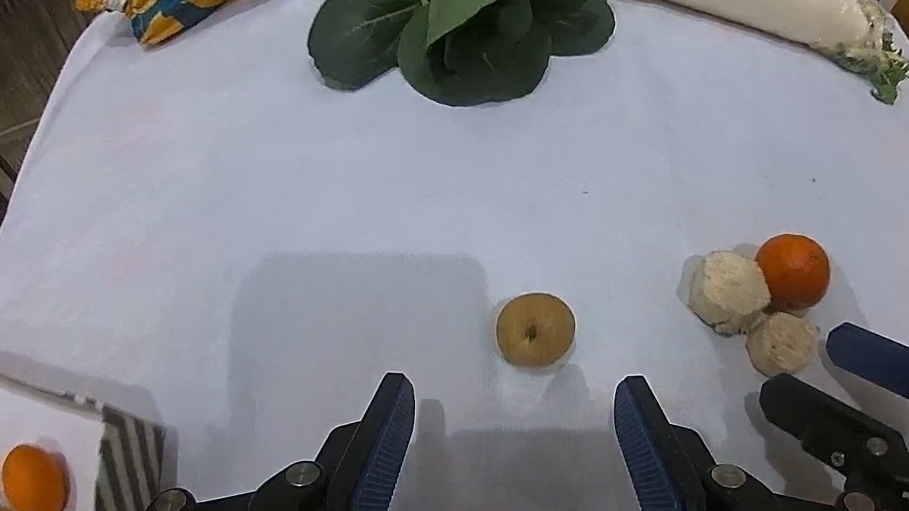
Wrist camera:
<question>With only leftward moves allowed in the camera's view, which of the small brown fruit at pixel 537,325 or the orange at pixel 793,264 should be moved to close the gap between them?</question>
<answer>the orange</answer>
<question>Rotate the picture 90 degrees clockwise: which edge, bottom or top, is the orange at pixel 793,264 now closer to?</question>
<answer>bottom</answer>
